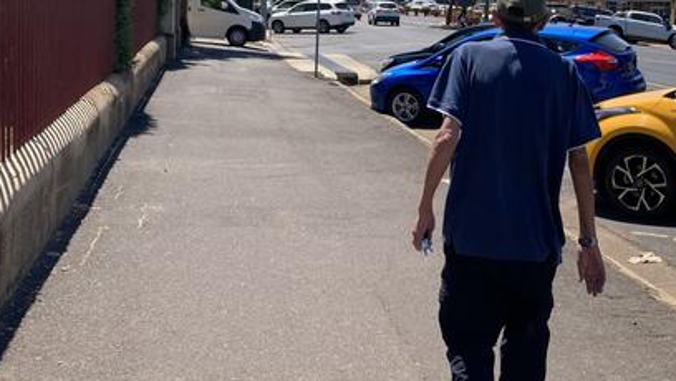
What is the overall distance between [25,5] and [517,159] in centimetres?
468

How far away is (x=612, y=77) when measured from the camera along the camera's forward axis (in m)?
15.6

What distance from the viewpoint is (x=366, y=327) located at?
19.7 feet

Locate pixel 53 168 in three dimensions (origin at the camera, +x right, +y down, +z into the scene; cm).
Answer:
(-190, -15, 771)

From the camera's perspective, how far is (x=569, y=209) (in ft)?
33.6

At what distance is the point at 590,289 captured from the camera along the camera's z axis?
418 centimetres

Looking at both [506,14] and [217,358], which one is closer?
[506,14]

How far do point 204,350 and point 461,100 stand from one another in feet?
7.13

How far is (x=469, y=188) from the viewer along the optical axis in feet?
13.1

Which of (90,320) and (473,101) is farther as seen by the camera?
(90,320)

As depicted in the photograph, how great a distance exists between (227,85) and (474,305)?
17059 millimetres

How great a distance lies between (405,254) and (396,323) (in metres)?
1.68

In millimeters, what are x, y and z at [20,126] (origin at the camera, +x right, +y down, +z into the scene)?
(-2040, -410, 7439)

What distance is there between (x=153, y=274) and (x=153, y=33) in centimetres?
1689

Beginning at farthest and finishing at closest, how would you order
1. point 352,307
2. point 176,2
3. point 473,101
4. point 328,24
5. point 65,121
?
point 328,24 → point 176,2 → point 65,121 → point 352,307 → point 473,101

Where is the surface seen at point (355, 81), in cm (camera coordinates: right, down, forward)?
(37, -232, 2438)

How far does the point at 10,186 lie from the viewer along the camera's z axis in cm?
634

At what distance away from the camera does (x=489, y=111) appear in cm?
391

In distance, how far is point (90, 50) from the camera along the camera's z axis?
11730 mm

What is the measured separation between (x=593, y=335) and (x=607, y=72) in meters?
10.1

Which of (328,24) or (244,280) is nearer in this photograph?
(244,280)

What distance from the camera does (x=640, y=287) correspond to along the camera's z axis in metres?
7.11

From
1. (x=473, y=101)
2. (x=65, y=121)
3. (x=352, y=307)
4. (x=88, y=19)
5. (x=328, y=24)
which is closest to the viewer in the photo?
(x=473, y=101)
